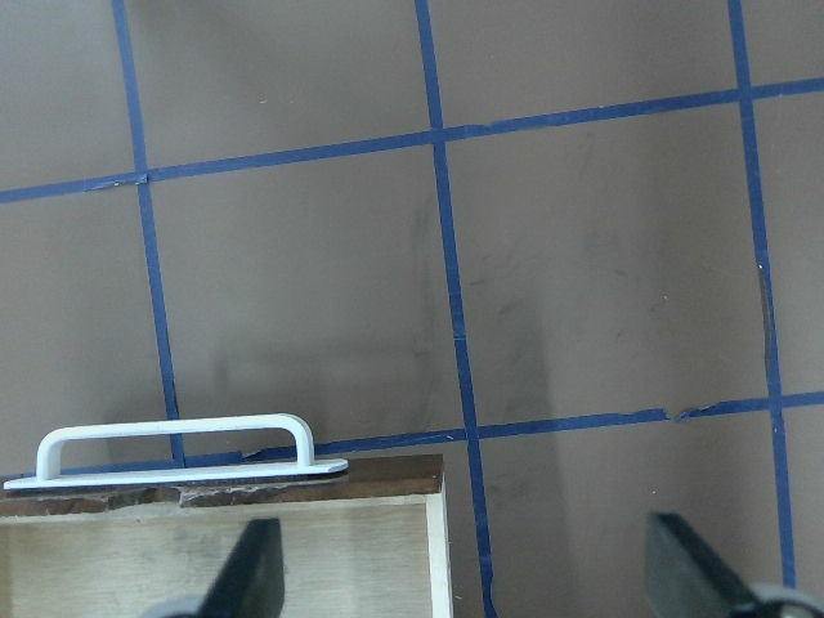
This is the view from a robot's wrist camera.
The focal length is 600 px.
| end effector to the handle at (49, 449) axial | 0.191 m |
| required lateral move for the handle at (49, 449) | Left |
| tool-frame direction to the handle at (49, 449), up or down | Down |
